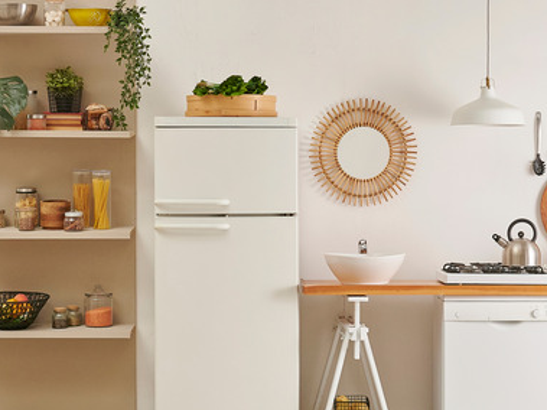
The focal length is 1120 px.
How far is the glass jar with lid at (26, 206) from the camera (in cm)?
507.0
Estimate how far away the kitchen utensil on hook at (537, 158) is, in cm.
511.7
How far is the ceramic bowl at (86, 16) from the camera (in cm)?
503.1
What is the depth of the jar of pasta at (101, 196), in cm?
505.1
